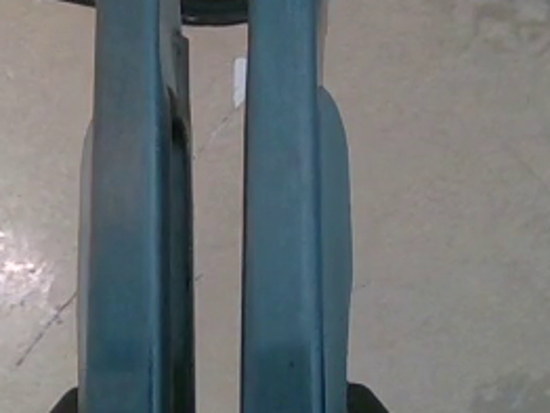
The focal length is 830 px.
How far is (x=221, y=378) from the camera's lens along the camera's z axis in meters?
0.255

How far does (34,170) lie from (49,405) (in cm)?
7.6

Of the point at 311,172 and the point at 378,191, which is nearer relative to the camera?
the point at 311,172

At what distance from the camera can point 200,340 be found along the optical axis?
0.818 ft

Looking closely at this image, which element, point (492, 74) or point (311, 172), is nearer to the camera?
point (311, 172)

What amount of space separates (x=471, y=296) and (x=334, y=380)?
0.637 ft

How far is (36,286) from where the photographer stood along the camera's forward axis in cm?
23.2

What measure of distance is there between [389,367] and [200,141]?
0.099m

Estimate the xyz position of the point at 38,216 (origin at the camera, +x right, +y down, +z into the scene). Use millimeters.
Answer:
(-65, 3, 224)

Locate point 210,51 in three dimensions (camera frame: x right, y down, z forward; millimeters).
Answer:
(-17, -41, 215)

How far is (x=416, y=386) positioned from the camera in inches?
10.76

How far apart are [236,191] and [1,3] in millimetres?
81

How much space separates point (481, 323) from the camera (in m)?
0.269

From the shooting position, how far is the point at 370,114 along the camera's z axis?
0.760 ft

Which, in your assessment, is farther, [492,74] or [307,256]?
[492,74]

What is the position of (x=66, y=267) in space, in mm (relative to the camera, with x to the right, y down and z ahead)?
(-59, 17, 231)

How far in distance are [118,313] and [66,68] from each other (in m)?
0.145

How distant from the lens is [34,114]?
0.212 metres

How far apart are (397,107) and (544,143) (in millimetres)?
48

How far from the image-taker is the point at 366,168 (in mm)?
238

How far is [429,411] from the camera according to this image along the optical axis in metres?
0.279
